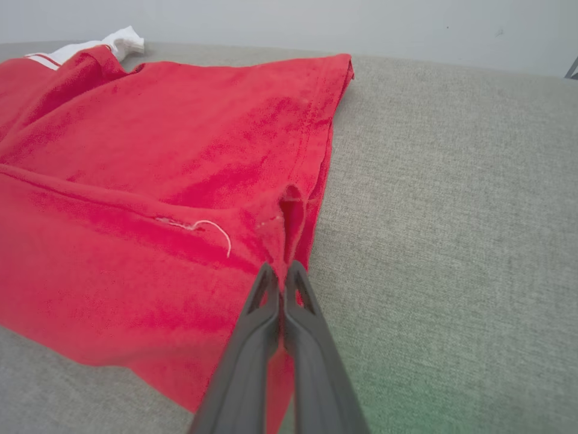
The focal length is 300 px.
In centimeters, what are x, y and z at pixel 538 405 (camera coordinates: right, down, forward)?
(9.8, 7.4, 11.6)

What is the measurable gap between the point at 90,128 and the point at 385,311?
232mm

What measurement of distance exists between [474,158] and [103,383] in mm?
235

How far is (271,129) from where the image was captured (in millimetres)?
191

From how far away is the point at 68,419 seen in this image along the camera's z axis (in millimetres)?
127

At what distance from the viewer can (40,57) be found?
296 millimetres

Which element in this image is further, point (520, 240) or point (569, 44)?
point (569, 44)

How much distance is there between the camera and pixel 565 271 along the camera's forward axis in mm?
144

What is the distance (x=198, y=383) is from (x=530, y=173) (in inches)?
8.29

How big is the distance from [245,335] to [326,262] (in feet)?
0.289

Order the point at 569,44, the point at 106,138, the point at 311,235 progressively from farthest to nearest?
the point at 569,44 → the point at 106,138 → the point at 311,235

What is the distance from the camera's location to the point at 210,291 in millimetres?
133

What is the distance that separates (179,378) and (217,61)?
0.890 feet

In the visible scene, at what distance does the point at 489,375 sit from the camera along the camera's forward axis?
0.123 m

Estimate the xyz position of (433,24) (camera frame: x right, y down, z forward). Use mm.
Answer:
(193, -258, 400)

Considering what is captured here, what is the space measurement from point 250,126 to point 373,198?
0.088m

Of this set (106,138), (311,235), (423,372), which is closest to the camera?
(423,372)

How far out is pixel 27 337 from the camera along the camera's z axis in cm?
14.1

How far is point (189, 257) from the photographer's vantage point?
14.3 cm

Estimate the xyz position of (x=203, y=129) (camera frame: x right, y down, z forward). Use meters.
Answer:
(-0.057, -0.058, 0.196)

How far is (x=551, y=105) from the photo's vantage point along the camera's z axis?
0.716 ft

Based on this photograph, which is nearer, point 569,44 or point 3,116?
point 3,116

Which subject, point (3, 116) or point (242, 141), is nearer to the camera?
point (242, 141)
